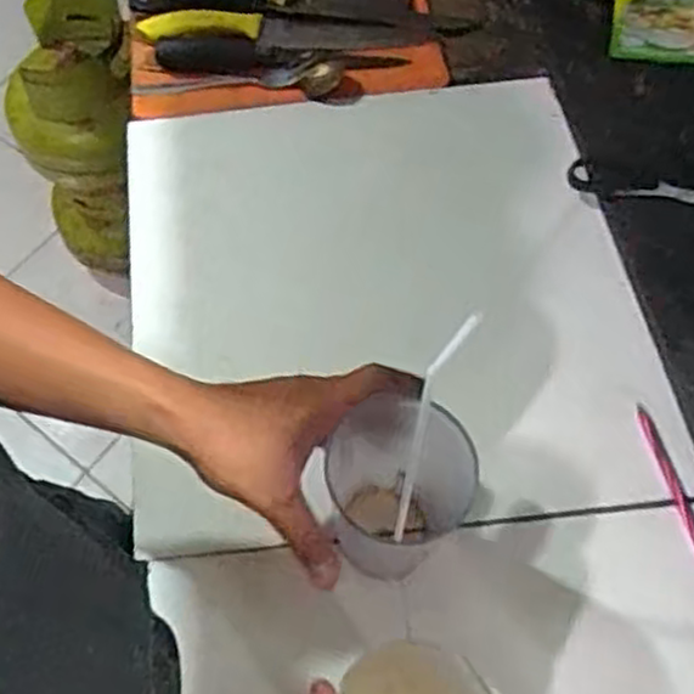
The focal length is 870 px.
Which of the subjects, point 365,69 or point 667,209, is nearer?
point 667,209

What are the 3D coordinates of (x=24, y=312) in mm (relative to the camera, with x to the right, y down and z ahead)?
(-172, -19, 453)

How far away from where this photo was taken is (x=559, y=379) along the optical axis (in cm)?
67.8

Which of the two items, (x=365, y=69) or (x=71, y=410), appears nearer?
(x=71, y=410)

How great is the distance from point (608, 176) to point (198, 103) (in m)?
0.387

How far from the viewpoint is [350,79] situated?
824 mm

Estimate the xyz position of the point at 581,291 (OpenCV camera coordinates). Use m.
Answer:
(0.184, -0.048, 0.710)

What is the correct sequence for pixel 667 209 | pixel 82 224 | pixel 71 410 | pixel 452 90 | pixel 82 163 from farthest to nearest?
1. pixel 82 224
2. pixel 82 163
3. pixel 452 90
4. pixel 667 209
5. pixel 71 410

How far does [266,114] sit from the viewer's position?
2.658ft

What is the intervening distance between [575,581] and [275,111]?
47.9 cm

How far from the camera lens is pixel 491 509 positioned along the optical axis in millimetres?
630

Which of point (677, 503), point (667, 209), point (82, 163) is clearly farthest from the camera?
point (82, 163)

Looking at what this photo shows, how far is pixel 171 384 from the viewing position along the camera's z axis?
490 millimetres

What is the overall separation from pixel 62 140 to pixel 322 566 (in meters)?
1.004

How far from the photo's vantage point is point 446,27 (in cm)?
87.2

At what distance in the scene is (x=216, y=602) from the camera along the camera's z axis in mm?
594

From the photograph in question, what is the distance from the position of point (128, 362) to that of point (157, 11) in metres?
0.529

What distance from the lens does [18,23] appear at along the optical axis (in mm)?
2298

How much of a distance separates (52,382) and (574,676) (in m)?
0.371

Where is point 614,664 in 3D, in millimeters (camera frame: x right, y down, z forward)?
(164, 193, 595)

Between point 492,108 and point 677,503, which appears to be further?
point 492,108

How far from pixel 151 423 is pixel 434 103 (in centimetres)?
45.8

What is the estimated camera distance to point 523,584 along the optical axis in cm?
61.5
